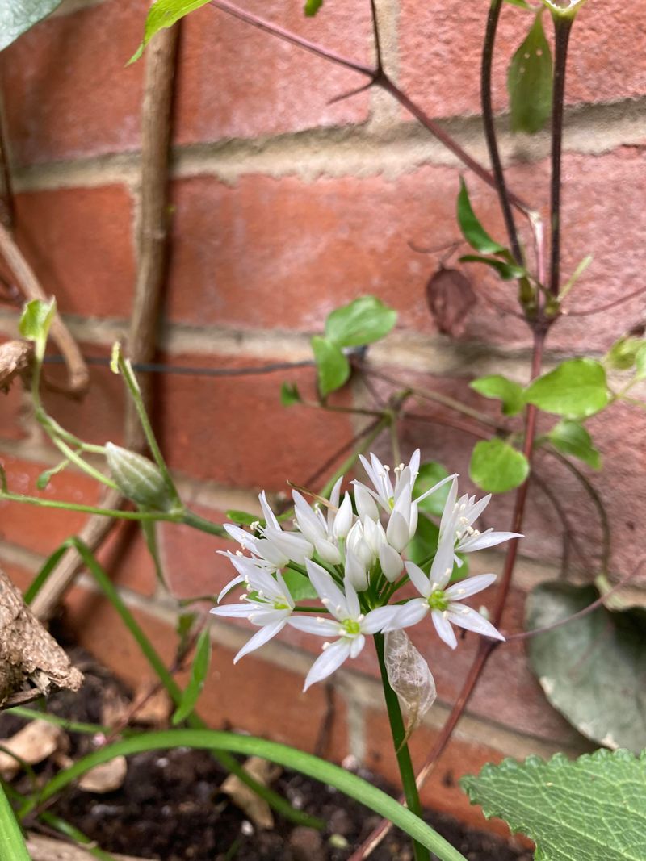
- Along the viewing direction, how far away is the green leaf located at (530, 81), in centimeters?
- ~35.1 cm.
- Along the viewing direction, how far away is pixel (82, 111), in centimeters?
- ~48.4 cm.
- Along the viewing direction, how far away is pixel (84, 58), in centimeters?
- ~47.6 cm.
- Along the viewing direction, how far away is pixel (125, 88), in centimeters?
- ~46.3 cm.
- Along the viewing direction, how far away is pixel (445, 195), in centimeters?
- ~39.5 cm.
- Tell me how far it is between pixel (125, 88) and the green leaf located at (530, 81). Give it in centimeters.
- ~19.3 cm.
